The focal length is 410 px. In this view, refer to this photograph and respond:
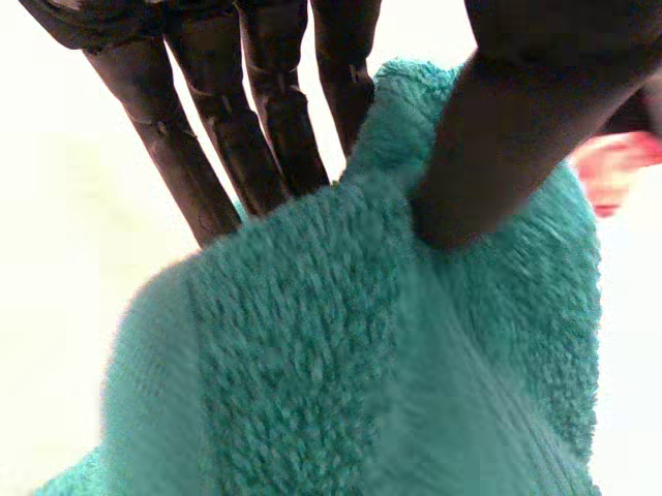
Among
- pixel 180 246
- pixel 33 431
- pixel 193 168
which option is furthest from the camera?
pixel 180 246

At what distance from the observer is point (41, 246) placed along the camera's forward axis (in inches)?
21.64

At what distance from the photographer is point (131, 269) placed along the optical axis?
0.609 metres

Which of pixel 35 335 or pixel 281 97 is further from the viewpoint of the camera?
pixel 35 335

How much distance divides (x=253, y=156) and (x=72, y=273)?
0.553m

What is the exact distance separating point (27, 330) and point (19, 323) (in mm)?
12

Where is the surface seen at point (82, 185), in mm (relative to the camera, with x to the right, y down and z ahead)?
(-363, -96, 585)

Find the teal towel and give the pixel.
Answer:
[340,373]

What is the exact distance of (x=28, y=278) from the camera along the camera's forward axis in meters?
0.538

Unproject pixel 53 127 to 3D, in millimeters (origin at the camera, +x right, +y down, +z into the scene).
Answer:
(-397, -177, 573)

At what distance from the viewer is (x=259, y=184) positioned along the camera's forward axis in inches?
5.34

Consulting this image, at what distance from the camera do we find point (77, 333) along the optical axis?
0.560 meters

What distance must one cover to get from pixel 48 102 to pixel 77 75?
60mm

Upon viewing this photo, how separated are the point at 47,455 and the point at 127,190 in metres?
0.377

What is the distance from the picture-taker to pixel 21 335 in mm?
526

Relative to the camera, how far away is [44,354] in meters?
0.538

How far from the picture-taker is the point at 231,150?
0.132 metres

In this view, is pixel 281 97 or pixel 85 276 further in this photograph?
pixel 85 276
